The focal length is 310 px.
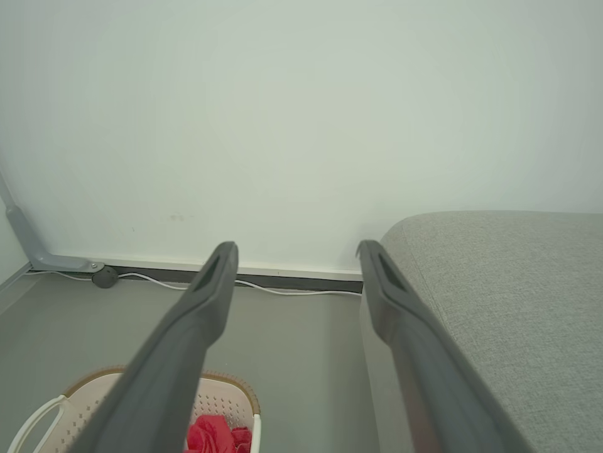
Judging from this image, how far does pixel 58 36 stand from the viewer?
499mm

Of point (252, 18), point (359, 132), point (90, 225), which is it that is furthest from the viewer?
point (90, 225)

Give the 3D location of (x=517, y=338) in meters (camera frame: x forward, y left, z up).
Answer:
(0.260, -0.177, -0.092)

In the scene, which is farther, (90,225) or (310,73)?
(90,225)

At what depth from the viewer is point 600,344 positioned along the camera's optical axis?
0.785 feet

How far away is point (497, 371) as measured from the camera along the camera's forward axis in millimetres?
243

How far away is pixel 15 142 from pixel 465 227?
2.779ft

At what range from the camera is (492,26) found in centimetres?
46.9

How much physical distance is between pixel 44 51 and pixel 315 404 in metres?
0.77

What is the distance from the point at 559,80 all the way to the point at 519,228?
28.8 centimetres

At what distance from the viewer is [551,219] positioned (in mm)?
421

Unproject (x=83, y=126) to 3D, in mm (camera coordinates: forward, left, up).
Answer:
(580, 427, 196)

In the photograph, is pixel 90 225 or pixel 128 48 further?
pixel 90 225

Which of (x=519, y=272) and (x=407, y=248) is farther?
(x=407, y=248)

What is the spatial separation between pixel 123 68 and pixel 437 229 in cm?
57.8

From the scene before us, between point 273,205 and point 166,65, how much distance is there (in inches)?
12.58

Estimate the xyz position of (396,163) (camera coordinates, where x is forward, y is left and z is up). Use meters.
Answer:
(0.591, -0.176, 0.118)

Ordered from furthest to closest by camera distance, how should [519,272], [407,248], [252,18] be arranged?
[252,18] > [407,248] > [519,272]

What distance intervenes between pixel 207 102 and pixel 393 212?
41.7cm

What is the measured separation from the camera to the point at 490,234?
1.292 ft

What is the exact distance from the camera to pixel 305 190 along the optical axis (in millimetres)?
629

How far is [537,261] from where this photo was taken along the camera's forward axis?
0.34 m

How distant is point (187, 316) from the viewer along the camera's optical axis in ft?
0.26
